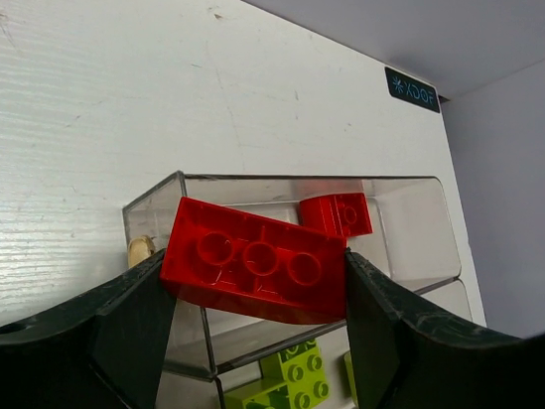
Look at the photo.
> Find the distance between pixel column 157, row 196 and the camera.
16.7 cm
> How far into the scene is pixel column 25, row 197, counting from the camera?
17.4 cm
> Distance of pixel column 92, row 279 relative to pixel column 368, row 68?
32.2 cm
> Give me the range from the camera to pixel column 154, row 23.
23.9 cm
> Which is the more distant of pixel column 92, row 279 and pixel column 455, row 300?
Pixel column 455, row 300
> How do pixel column 368, row 68 and pixel column 60, row 316 compare, which is closer to the camera?
Pixel column 60, row 316
> What distance separates pixel column 60, row 316 from pixel column 25, row 197?
11.5 cm
